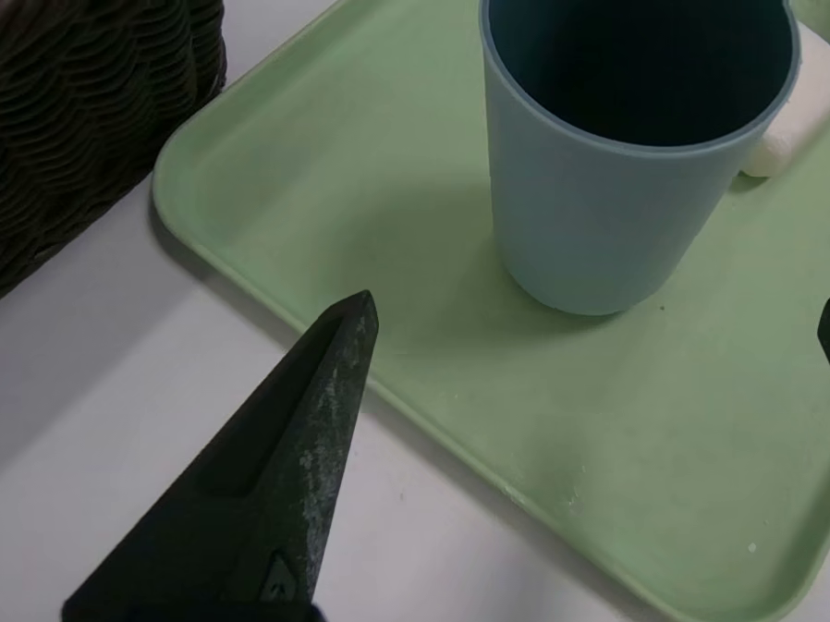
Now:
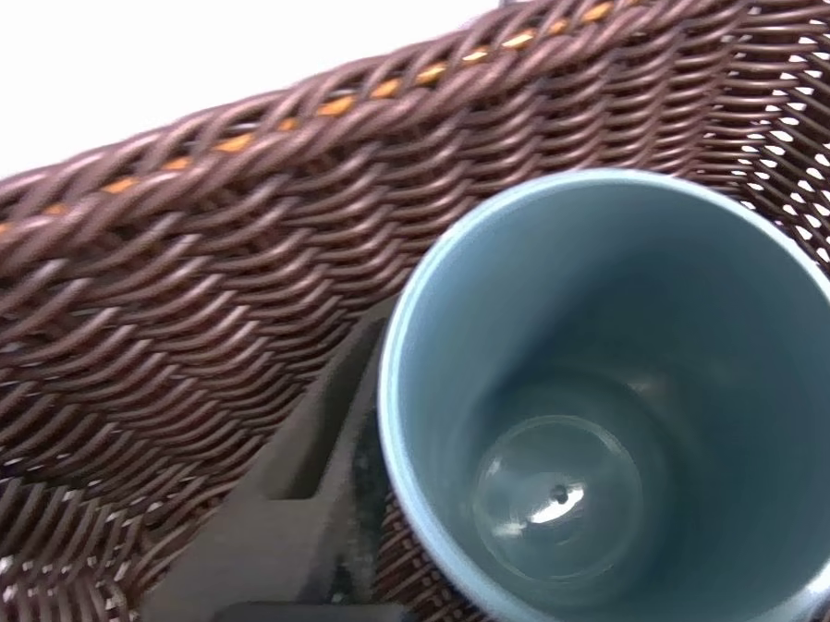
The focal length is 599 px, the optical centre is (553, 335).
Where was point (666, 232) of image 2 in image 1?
out of view
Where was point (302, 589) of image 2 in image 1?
on the gripper
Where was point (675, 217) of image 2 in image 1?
out of view
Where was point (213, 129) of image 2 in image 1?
out of view
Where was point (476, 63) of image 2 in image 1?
out of view
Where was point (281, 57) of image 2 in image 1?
out of view
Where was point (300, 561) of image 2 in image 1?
on the gripper
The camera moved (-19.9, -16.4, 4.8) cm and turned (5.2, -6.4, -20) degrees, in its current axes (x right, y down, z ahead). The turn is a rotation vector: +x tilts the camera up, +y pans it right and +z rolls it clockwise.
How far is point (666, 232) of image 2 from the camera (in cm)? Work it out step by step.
Match in image 1: out of view, so can't triangulate
Estimated depth ≈ 11.1 cm
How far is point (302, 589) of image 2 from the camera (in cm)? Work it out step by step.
Match in image 1: it moves with the camera, so can't triangulate
Estimated depth ≈ 6.9 cm
